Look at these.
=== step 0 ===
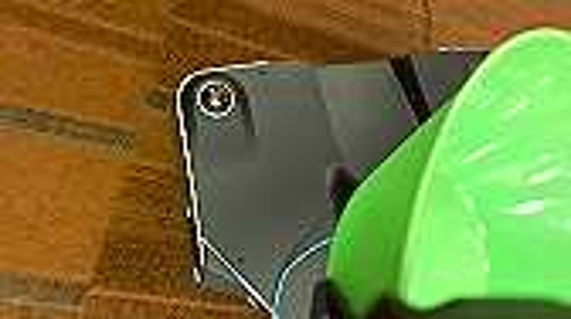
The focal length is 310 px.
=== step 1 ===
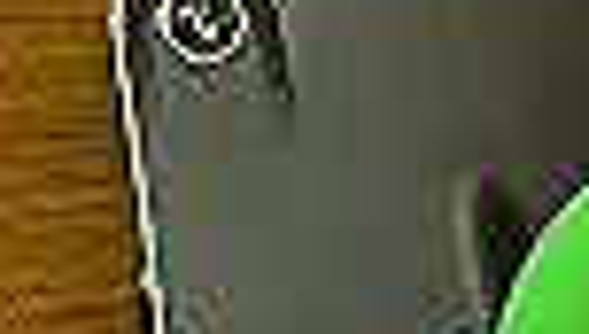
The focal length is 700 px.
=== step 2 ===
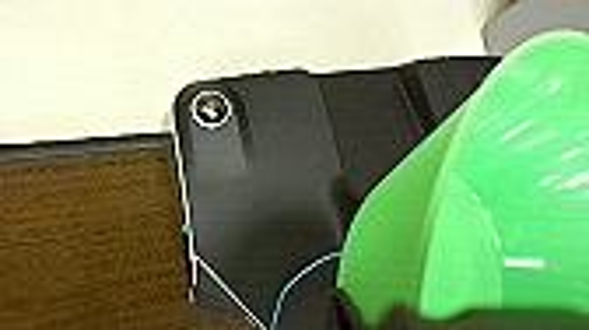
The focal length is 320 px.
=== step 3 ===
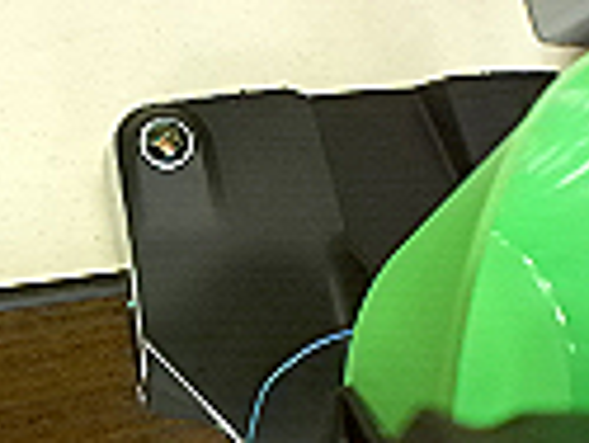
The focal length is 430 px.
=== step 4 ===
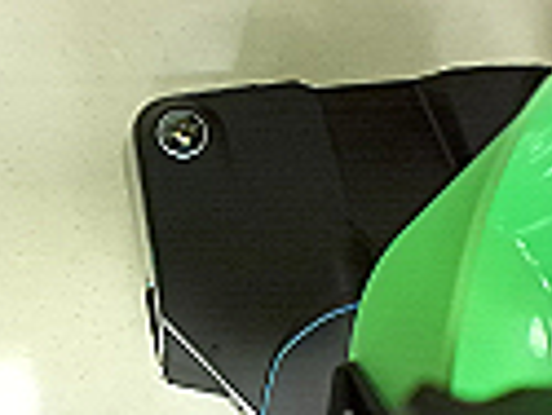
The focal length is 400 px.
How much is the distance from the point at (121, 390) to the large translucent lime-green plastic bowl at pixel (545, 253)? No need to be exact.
Straight line: 27 in.
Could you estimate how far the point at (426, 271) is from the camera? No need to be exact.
Depth: 5 in.
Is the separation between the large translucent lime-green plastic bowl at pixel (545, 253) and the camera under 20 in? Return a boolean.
True
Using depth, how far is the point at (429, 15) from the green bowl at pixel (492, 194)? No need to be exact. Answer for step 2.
About 37 in, straight-line.
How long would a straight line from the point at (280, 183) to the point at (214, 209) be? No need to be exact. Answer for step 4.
Just about 3 in.
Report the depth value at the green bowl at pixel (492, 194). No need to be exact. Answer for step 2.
Looks like 7 in.
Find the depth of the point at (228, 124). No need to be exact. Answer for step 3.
Roughly 18 in.
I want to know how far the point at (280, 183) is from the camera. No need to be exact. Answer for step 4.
Looks like 18 in.
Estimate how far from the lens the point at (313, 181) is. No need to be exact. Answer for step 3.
It's 19 in away.
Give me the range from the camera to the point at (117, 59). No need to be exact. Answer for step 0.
Approximately 28 in.
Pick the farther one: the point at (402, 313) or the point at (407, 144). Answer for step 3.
The point at (407, 144), by depth.
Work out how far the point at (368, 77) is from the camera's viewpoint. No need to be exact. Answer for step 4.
I'd estimate 34 in.
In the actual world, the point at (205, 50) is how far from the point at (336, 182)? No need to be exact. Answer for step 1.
About 5 in apart.
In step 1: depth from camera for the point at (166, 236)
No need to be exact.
Close to 17 in.
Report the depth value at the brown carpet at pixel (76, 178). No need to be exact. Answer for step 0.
It's 25 in away.
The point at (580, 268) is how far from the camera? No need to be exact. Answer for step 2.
About 7 in from the camera.
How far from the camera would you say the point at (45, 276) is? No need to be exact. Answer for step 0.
24 in, roughly.
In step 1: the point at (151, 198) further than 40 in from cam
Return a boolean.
False
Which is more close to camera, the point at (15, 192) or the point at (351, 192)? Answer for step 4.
The point at (351, 192), I think.
